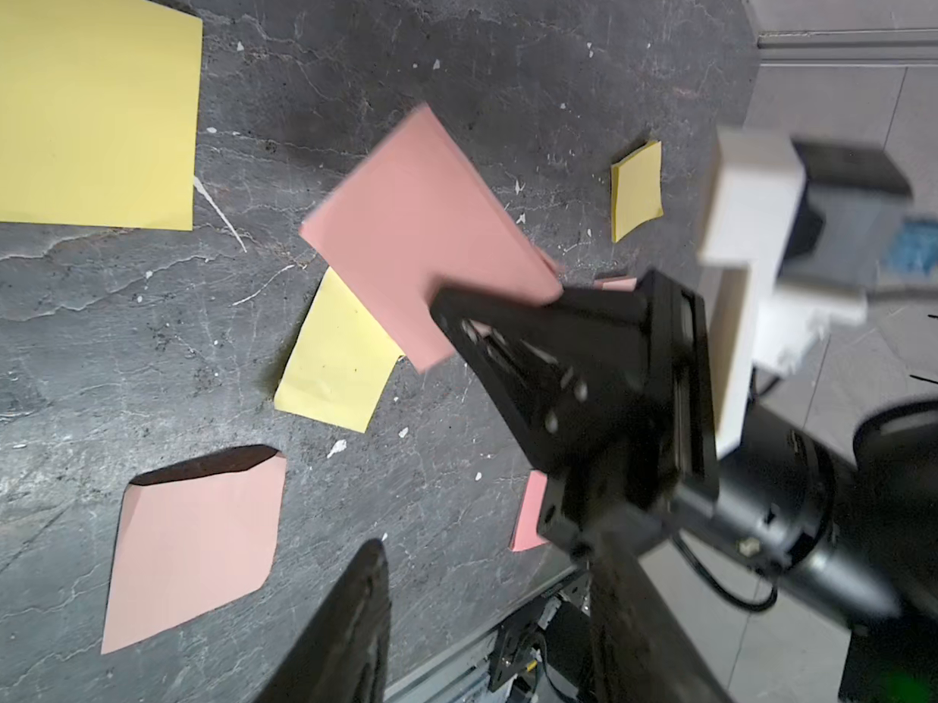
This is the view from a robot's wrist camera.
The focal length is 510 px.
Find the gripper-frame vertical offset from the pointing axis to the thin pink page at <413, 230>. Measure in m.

up 0.018 metres

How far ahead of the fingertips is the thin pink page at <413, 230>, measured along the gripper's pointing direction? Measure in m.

0.116 metres

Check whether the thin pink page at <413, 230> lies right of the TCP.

no

